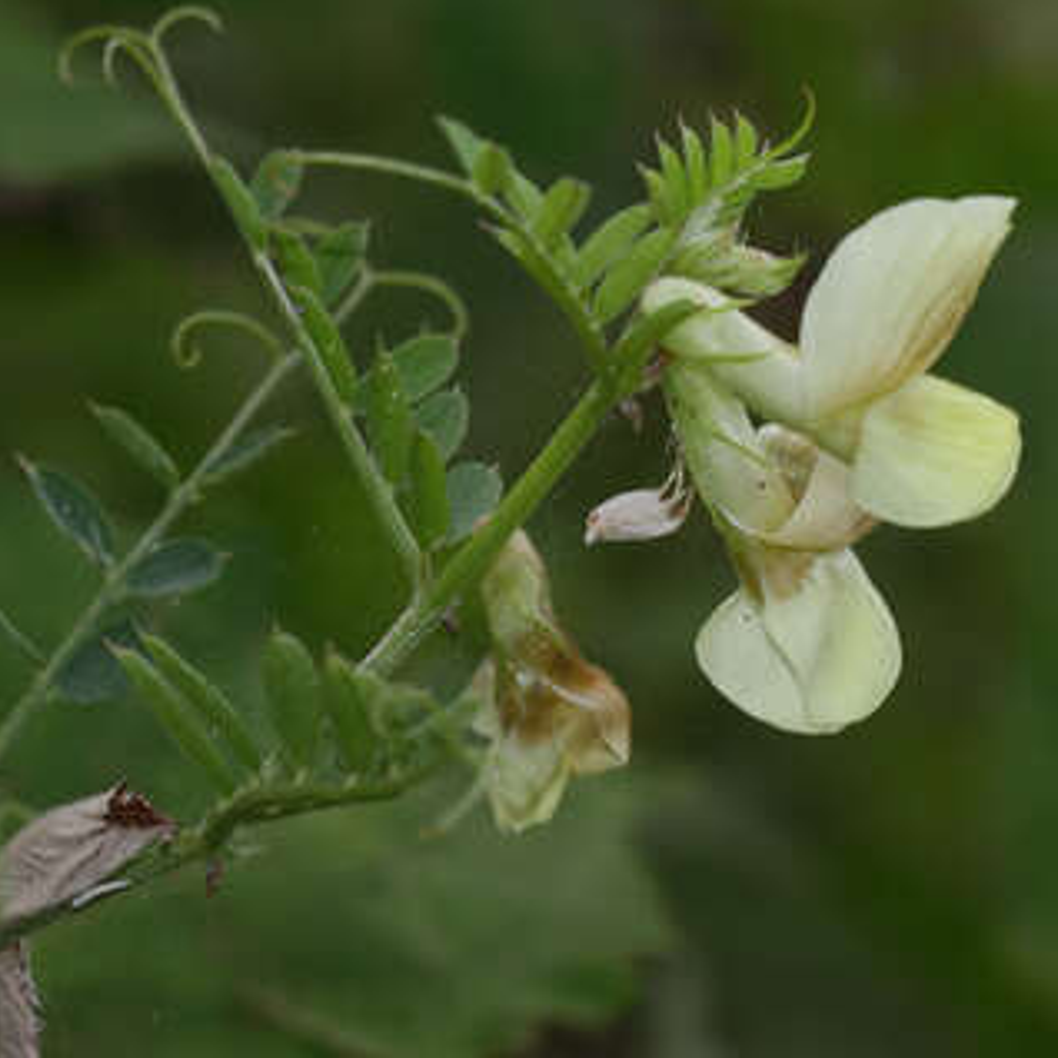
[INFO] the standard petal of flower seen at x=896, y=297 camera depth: 7.2 inches
